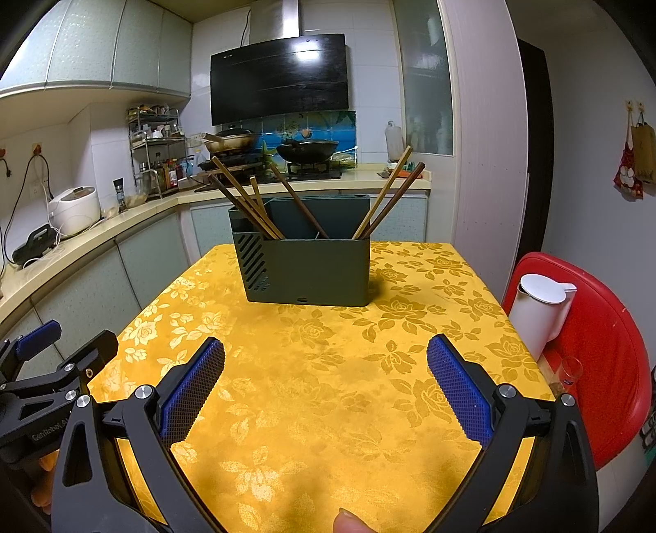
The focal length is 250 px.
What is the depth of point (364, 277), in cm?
37.1
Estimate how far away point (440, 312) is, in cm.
36.4
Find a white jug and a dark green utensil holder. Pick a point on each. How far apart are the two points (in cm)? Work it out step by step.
White jug: pixel (538, 297), depth: about 39.9 cm
Dark green utensil holder: pixel (308, 269), depth: about 37.5 cm
Difference in the image plane: about 48.9 cm
Depth difference = 39.9 - 37.5 = 2.4 cm
Distance = sqrt(difference in the image plane^2 + depth difference^2) = sqrt(48.9^2 + 2.4^2) = 49.0 cm
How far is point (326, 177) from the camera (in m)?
1.099
